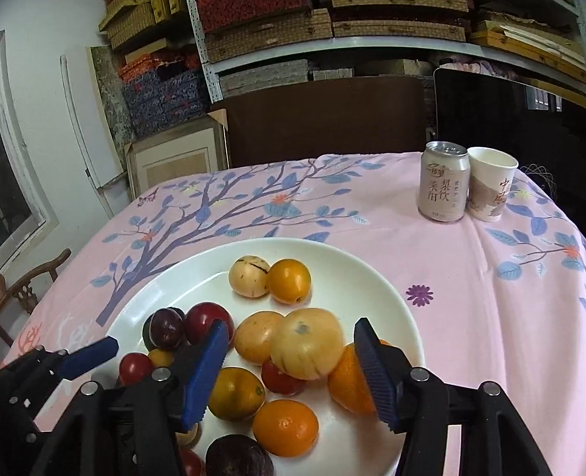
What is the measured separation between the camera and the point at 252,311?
224 millimetres

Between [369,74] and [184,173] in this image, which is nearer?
[369,74]

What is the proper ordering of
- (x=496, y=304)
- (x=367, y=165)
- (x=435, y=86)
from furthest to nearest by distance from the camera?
(x=435, y=86) → (x=367, y=165) → (x=496, y=304)

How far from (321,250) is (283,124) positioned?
0.908 m

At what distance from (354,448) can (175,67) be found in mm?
1651

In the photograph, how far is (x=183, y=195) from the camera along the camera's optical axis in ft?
1.606

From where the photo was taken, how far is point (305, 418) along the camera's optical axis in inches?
4.56

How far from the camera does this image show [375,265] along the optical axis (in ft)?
0.833

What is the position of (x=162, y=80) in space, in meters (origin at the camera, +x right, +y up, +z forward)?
(-0.690, 0.859, 1.094)

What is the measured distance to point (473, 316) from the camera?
7.01 inches

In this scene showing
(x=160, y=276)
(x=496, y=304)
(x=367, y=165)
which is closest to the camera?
(x=496, y=304)

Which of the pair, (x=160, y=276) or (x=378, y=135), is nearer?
(x=160, y=276)

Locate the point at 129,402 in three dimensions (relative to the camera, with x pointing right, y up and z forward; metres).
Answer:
(-0.053, -0.051, 0.059)

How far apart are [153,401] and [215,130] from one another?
1150 mm

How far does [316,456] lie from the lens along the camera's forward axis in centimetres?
11.6

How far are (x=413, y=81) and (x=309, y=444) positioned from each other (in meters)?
1.083

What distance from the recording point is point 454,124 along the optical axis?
750 millimetres

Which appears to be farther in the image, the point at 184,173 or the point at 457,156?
the point at 184,173

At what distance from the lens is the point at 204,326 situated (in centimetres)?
17.5

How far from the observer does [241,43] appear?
84.1 centimetres

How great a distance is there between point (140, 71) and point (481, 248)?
161.9cm

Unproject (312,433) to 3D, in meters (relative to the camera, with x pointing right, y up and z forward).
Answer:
(0.011, -0.106, 0.113)

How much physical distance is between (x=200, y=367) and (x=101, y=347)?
5.23 inches
